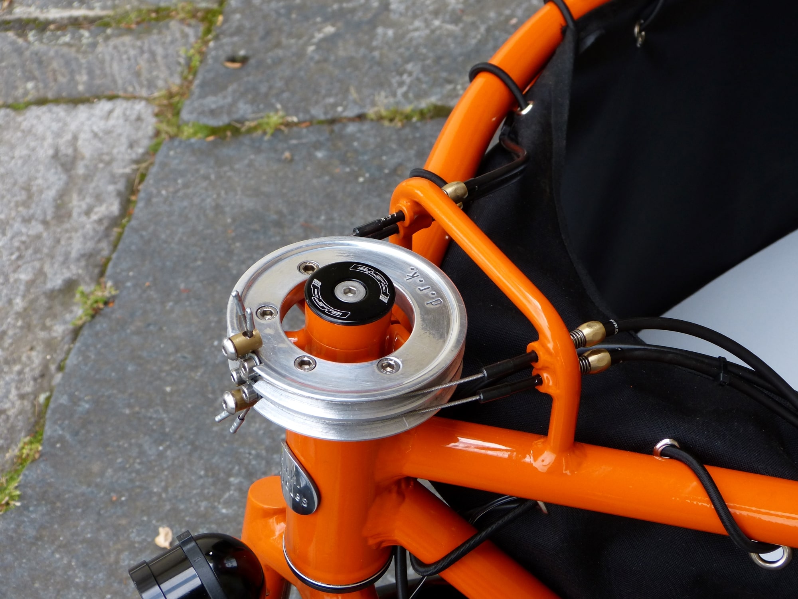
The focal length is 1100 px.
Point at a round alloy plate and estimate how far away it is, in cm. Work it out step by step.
Pixel: (356, 381)
Edges: (229, 332), (462, 345)
Apparent size = sqrt((462 - 229)**2 + (345 - 332)**2) = 233 px
Real size ~ 9.5 cm
Distance from the camera = focal length * real size / apparent size = 1100 * 9.5 / 233 = 44.8 cm
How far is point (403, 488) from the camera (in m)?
0.531
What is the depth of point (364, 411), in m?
0.435
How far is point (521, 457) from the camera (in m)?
0.484
